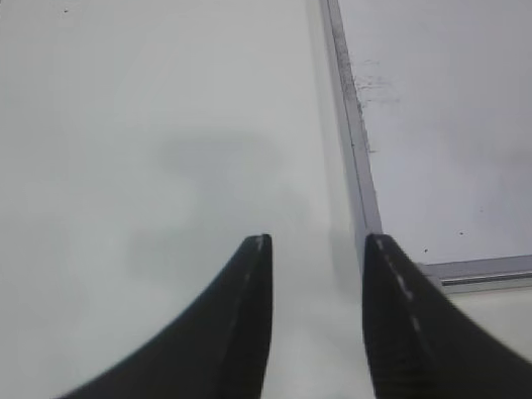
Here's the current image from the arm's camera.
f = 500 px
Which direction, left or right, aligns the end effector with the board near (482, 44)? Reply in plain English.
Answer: I'd say right.
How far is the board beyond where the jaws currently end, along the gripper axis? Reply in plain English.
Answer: About 34.3cm, forward only.
